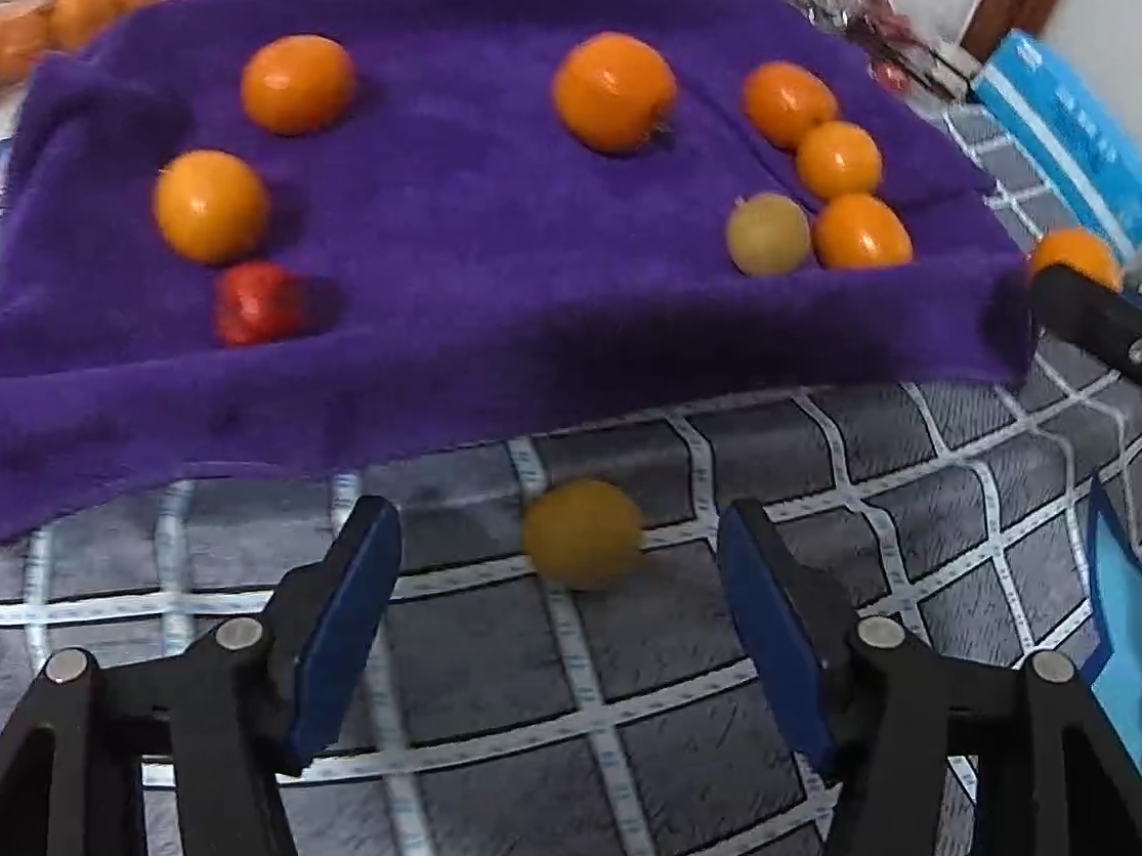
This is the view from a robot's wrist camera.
Trimming the image from the top edge downward, which of the brown-green fruit at x=767, y=234 or the yellowish fruit at x=582, y=531 stays visible longer?
A) the brown-green fruit
B) the yellowish fruit
B
If we cropped this photo down to only its right half, would the brown-green fruit at x=767, y=234 still be in it?
A) no
B) yes
B
Should a person facing the camera turn right to look at the brown-green fruit at x=767, y=234?
A) no
B) yes
A
If a flashlight at the yellowish fruit at x=582, y=531 were aimed straight at the small red fruit at x=257, y=304, which way across the photo would its beam point, left or right?
A) right
B) left
B
